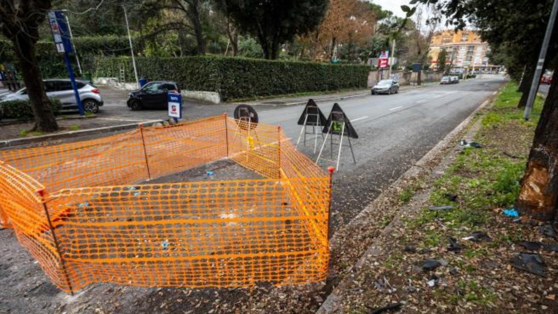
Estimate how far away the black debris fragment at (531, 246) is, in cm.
295.1
